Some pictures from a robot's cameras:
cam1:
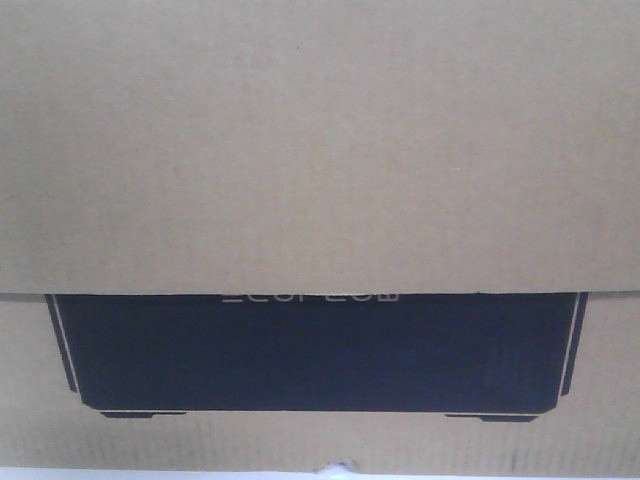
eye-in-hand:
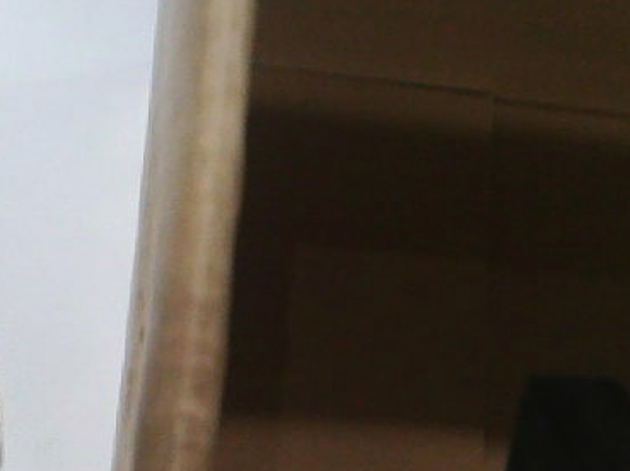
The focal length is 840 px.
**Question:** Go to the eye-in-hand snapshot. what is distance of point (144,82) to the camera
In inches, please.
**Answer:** 14.4

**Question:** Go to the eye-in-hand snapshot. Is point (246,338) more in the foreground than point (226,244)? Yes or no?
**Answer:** no

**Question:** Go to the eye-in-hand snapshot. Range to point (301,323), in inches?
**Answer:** 13.5

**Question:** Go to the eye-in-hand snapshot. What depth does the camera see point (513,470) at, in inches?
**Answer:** 5.0

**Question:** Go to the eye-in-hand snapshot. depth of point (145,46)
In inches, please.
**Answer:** 14.5

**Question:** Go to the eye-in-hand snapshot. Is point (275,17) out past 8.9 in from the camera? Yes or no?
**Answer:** yes

